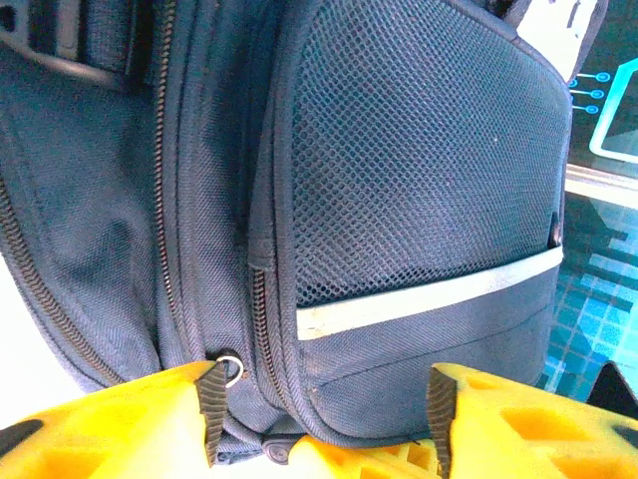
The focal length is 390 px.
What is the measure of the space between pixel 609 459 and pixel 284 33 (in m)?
0.109

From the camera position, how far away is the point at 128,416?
0.072 metres

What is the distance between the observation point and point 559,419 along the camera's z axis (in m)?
0.065

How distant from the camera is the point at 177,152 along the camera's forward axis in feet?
0.351

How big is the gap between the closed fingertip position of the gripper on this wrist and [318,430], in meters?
0.045

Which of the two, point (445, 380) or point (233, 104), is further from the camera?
point (233, 104)

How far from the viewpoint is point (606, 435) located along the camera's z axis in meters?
0.059

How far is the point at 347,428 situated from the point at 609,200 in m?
0.838

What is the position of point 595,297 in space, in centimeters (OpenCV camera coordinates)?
(51.3, 10.9, 71.1)

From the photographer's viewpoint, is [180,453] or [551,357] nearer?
[180,453]

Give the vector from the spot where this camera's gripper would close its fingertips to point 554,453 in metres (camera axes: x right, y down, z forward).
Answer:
(0.033, -0.003, -0.037)

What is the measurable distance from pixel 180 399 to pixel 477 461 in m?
0.053

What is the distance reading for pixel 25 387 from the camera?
0.527 feet

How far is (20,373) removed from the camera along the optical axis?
0.157 m

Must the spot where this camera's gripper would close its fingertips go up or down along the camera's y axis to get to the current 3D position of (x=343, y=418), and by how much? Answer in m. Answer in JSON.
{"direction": "down", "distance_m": 0.027}

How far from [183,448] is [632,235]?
896 millimetres

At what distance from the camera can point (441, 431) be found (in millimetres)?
82

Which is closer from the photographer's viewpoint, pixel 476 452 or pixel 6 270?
pixel 476 452

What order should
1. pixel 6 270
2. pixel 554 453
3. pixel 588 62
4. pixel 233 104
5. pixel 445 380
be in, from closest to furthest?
pixel 554 453 < pixel 445 380 < pixel 233 104 < pixel 6 270 < pixel 588 62

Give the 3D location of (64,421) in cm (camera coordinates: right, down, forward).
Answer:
(-4.2, 3.0, 6.4)

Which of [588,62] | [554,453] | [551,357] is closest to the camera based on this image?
[554,453]

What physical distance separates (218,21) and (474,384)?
0.348 ft

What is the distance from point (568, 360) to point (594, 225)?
0.268 m

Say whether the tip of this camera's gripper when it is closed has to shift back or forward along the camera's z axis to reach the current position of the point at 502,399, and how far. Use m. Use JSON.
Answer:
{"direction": "back", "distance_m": 0.022}

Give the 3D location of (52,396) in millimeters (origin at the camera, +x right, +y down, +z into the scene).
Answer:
(-119, 70, 172)

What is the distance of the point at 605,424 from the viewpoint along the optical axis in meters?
0.062

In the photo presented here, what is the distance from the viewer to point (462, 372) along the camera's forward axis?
8.3cm
